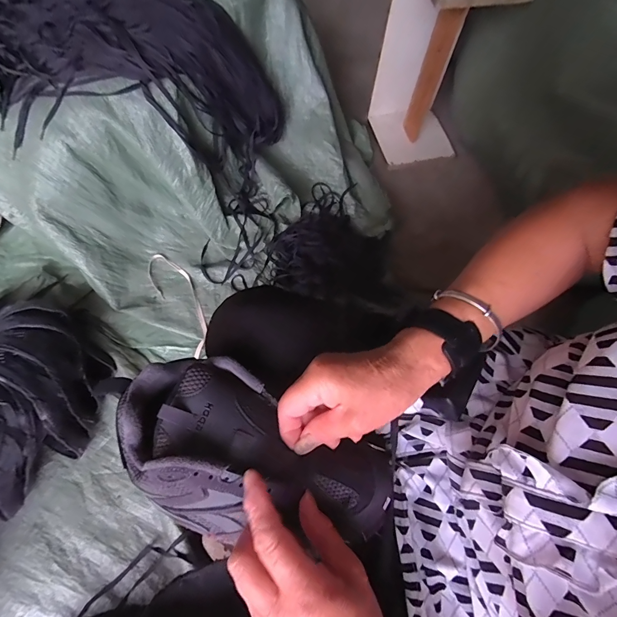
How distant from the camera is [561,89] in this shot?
69.9 centimetres

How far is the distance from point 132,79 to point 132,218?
27.8cm

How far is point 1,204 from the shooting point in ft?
2.285

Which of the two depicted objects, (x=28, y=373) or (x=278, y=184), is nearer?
(x=28, y=373)

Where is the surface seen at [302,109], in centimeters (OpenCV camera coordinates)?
(-1.5, -51.6, 90.2)

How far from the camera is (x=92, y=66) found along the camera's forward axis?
2.045 feet

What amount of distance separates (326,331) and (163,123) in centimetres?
57.7

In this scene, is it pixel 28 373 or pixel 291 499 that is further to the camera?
pixel 28 373

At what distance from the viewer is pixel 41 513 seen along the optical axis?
2.071 ft

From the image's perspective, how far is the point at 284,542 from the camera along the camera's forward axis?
223mm

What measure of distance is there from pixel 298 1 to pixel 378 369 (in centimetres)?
93.2

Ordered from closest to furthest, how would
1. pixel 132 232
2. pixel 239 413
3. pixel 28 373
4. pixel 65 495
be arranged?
pixel 239 413, pixel 28 373, pixel 65 495, pixel 132 232

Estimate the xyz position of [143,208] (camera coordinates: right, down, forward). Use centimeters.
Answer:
(-38.4, -23.2, 81.1)

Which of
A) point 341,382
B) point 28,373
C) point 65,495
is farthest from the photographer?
point 65,495

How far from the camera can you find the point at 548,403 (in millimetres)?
231

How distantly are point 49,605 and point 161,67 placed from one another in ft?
3.121

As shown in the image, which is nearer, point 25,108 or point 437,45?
point 25,108

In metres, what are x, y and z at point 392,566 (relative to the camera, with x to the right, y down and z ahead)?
(0.071, 0.218, 0.295)

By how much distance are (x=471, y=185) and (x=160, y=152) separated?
0.850 m

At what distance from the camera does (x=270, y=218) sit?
34.97 inches

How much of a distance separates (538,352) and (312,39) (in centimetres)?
91.4

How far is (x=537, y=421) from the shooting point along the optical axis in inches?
9.07

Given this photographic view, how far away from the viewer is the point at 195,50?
2.151ft
